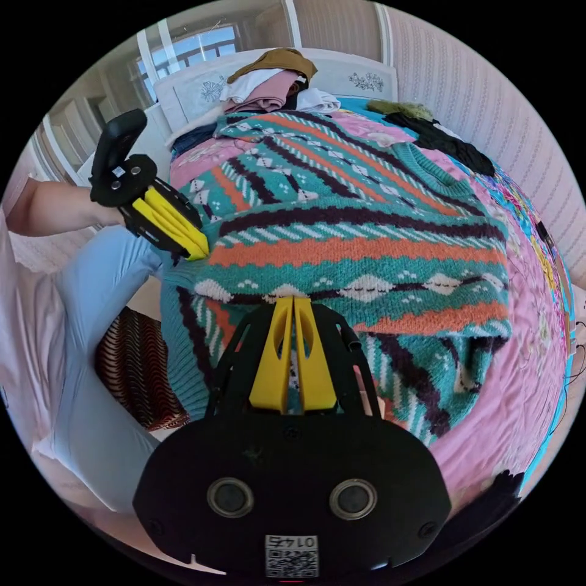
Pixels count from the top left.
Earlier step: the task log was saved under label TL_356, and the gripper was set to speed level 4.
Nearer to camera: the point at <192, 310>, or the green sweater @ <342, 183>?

The point at <192, 310>.

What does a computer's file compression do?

It makes files take up less space.

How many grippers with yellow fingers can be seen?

Two grippers.

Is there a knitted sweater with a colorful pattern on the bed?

Yes, there is.

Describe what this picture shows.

A fisheye view shows two black grippers with yellow fingers at a patterned teal, orange and dark knitted sweater on a bed, with a person in light blue pants at the left and more clothes piled behind.

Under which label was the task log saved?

The task log was saved under label TL_356.

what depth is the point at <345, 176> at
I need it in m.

Roughly 0.22 meters.

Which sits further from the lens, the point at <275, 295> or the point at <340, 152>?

The point at <340, 152>.

